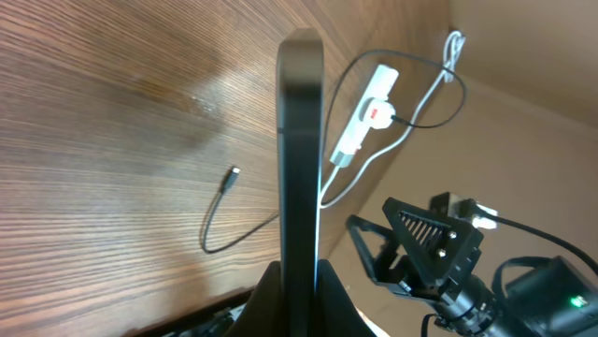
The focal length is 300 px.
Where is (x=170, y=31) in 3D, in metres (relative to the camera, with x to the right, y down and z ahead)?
(-0.105, -0.112, 0.244)

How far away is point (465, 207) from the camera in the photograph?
1.108 feet

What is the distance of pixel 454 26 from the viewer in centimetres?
69.2

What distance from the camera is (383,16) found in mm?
465

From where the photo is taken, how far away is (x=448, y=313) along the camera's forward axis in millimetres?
297

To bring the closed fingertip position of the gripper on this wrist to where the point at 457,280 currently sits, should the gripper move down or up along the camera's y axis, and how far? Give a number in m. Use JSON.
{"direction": "down", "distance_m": 0.069}

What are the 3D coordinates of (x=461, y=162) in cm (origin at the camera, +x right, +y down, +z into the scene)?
(46.8, -2.0, 87.3)

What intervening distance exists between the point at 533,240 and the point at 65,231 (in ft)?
3.196

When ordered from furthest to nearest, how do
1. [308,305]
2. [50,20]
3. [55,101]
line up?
[55,101]
[50,20]
[308,305]

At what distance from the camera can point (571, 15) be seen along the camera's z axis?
47.8 centimetres

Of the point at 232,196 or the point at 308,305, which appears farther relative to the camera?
the point at 232,196

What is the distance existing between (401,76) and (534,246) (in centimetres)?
57.6

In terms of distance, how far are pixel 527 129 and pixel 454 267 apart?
0.745 meters

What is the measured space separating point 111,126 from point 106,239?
0.426ft

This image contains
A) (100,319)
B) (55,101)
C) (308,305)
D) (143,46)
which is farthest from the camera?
(100,319)

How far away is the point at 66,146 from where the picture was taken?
23.3cm

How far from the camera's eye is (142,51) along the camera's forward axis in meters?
0.236

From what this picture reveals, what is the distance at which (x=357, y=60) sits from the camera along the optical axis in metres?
0.477

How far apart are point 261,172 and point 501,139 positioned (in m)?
0.730

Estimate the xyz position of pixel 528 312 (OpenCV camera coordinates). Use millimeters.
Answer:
(214, 134, 280)

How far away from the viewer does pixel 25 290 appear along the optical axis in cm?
27.4

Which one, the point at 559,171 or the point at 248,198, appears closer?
the point at 248,198

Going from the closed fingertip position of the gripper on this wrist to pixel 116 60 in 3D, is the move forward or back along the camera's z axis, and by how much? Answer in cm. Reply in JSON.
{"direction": "forward", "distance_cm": 13.1}

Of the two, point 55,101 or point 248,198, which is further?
point 248,198

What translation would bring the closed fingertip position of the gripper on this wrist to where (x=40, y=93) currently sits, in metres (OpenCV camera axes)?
(-0.174, -0.085, 0.107)

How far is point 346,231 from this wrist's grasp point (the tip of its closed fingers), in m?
0.937

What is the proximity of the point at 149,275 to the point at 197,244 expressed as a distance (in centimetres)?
7.0
